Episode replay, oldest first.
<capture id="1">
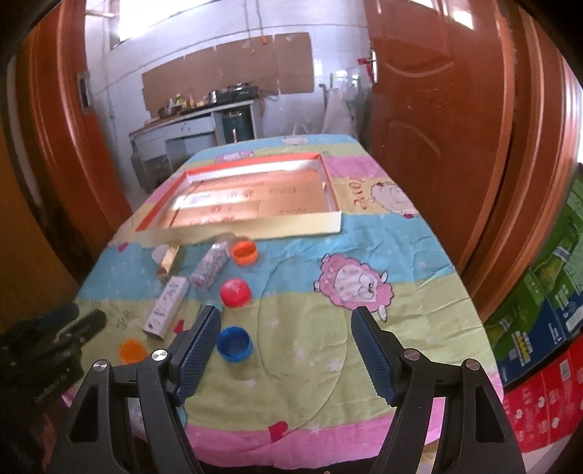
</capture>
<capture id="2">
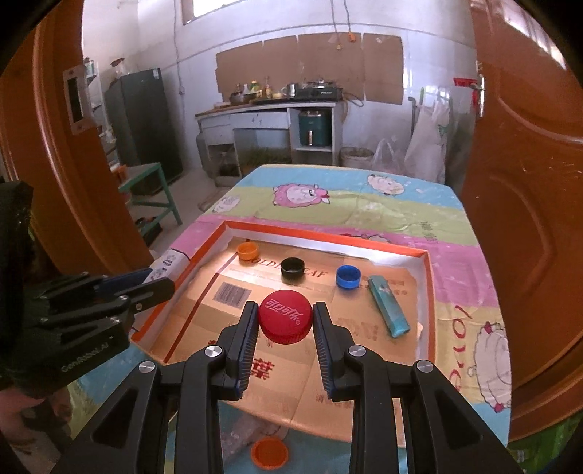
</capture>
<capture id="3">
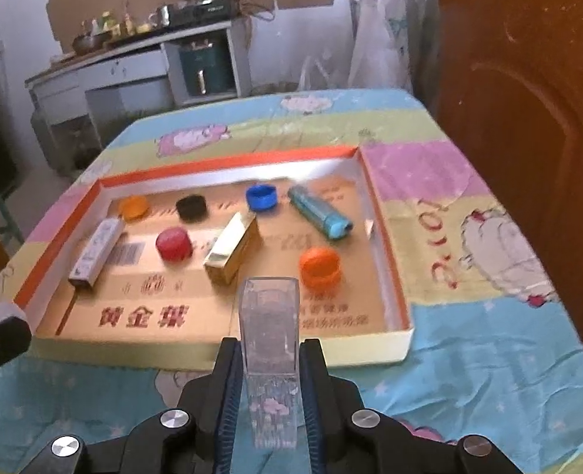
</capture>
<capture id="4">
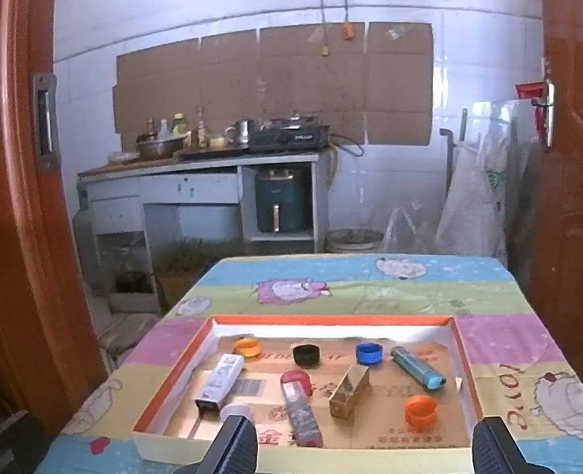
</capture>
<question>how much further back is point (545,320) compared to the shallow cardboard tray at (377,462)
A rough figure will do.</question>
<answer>Approximately 733mm.</answer>
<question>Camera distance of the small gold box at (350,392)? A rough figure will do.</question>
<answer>Approximately 388mm.</answer>
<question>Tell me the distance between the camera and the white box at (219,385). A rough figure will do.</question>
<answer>Approximately 424mm.</answer>
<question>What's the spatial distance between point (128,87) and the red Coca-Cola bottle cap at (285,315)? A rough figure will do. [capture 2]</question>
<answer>Approximately 2663mm.</answer>
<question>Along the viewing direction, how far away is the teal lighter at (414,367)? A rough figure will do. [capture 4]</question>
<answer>Approximately 420mm.</answer>
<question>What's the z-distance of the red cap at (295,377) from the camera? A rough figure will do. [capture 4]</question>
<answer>Approximately 420mm.</answer>
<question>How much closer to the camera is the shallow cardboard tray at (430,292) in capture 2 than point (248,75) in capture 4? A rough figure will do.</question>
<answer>2073mm.</answer>
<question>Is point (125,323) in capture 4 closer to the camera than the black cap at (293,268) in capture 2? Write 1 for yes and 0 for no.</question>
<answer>0</answer>
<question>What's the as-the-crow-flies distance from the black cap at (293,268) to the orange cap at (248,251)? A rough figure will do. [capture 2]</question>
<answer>Approximately 76mm.</answer>
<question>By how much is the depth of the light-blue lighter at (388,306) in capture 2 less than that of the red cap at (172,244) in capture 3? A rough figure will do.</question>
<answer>73mm.</answer>
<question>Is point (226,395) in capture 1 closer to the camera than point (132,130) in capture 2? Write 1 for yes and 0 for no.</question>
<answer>1</answer>
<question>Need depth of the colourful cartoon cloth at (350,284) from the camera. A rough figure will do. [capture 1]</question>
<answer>Approximately 219mm.</answer>
